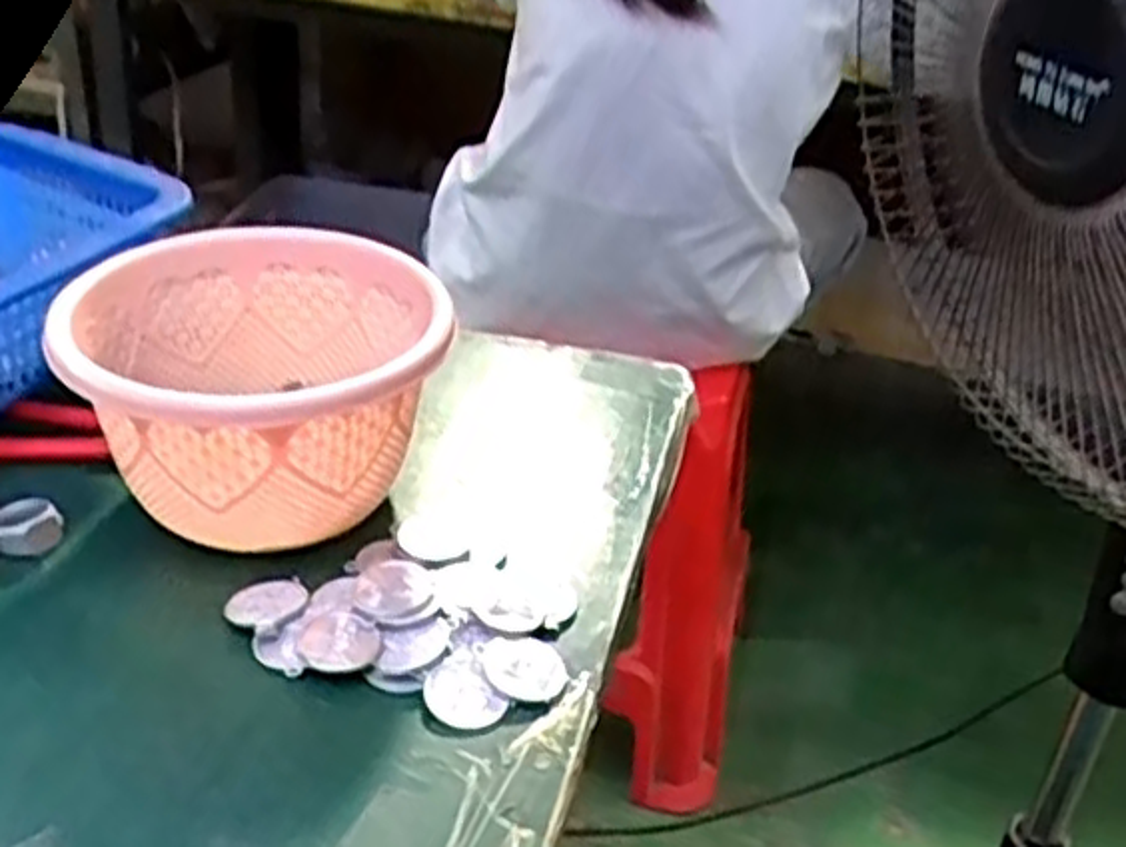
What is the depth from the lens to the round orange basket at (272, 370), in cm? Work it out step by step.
Edge pixels: (40, 343), (452, 343)
Real span across the line of sight ~ 16.5 cm
Span in pixels = 452 - 40 = 412 px
Focal length ~ 1160 px
Distance = focal length * real span / span in pixels = 1160 * 16.5 / 412 = 46.5 cm
